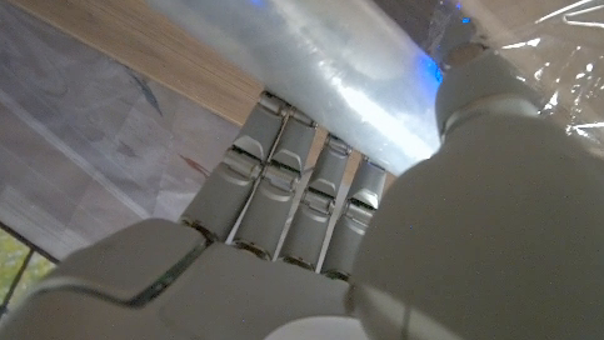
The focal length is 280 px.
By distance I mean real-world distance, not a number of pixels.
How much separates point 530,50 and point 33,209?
50.4 cm

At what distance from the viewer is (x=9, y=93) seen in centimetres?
35.7

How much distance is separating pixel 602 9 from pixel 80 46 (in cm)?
50.4

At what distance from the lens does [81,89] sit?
381 millimetres

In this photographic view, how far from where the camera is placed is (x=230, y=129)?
443mm

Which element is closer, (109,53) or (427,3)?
(427,3)

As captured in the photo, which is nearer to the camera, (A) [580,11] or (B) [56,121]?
(A) [580,11]

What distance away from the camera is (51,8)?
1.114 ft

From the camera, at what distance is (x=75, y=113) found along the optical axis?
0.374 meters

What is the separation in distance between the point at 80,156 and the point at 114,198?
6.2 centimetres

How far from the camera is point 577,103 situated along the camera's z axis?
17.3 cm

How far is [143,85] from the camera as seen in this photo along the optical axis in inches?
16.11

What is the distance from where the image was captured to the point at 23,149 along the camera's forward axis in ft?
1.156

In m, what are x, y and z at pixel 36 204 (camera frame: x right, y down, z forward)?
(-0.323, 0.041, 0.348)

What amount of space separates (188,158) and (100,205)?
0.121 m

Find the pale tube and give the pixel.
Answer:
[305, 53]

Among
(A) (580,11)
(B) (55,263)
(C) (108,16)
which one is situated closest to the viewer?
(A) (580,11)

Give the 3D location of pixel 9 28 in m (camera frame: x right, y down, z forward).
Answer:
(-0.354, -0.156, 0.367)
